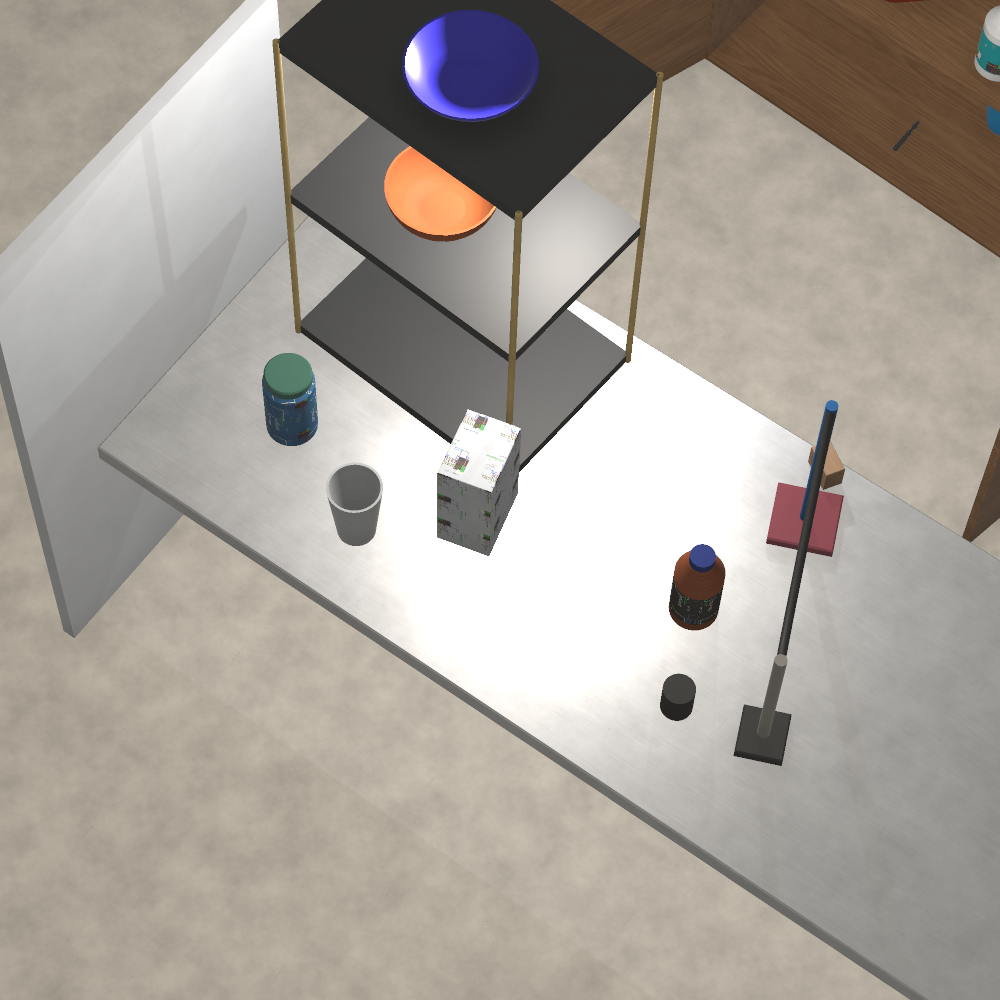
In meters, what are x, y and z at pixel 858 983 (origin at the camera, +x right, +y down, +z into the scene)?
(0.484, 0.653, 3.956)

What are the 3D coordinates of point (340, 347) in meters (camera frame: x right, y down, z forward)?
(-0.197, -0.188, 3.611)

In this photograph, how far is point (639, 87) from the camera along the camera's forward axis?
3105mm

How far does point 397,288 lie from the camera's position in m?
3.65

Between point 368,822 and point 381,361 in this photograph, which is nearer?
point 381,361

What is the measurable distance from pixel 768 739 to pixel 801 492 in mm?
329

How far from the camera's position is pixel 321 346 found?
3627mm

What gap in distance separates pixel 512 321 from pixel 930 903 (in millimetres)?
809

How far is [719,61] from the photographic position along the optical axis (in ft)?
15.33

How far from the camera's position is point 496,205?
304.6cm

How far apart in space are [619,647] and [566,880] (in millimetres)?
673

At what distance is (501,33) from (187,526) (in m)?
1.35

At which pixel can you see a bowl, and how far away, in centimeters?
[432,200], 336.9 centimeters

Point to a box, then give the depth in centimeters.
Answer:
(478, 482), 336.1 centimeters

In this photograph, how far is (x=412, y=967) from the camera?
3.95 metres

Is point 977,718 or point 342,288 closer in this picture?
point 977,718

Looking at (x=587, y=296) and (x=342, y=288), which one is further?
(x=587, y=296)

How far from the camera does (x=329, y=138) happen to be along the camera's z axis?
4.60 m

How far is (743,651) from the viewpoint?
11.301ft
